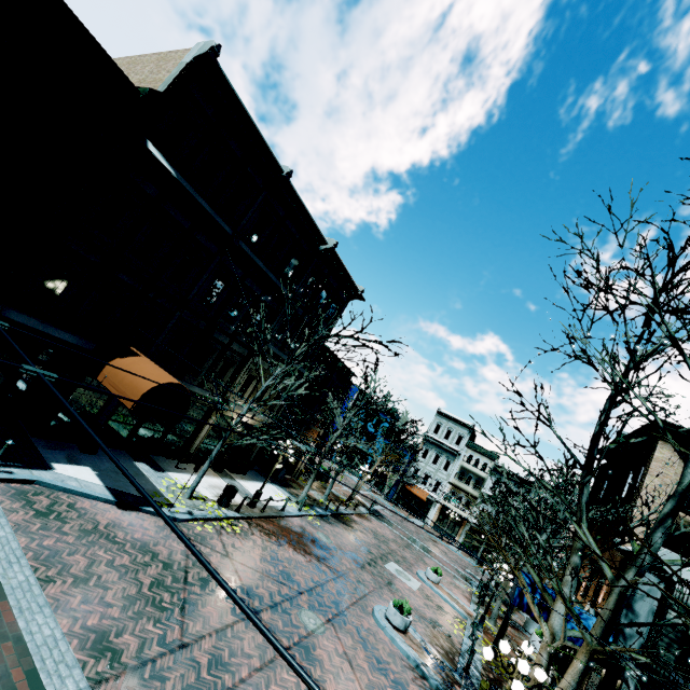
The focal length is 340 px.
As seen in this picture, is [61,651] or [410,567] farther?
[410,567]

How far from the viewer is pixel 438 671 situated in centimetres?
1242

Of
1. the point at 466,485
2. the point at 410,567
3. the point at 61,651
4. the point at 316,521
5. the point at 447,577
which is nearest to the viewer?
the point at 61,651

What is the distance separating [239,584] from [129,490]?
5.15 m

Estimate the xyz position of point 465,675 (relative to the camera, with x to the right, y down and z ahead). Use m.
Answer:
(4.59, 12.61, 13.16)

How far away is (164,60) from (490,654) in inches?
823

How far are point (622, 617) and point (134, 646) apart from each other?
1523 centimetres

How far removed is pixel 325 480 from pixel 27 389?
25172mm

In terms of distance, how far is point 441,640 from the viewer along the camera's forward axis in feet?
49.9

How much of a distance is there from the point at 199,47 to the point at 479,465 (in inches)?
1875

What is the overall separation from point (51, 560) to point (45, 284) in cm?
796

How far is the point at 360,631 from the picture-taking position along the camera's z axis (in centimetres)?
1229

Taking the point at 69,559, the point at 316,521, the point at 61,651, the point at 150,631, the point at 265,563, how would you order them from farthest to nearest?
the point at 316,521 → the point at 265,563 → the point at 69,559 → the point at 150,631 → the point at 61,651

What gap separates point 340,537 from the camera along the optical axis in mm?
20844

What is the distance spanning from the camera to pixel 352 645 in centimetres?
1121

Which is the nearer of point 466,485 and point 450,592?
point 450,592

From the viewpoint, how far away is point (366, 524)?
90.1 feet

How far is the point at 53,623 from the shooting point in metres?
6.54

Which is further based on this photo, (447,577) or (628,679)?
(447,577)

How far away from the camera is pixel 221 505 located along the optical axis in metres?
15.1

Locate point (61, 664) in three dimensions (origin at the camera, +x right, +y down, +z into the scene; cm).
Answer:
(-490, 553, 597)

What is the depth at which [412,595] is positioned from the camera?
18.4 metres

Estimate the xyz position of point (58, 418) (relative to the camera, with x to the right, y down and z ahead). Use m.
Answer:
(-10.36, 2.67, 12.48)
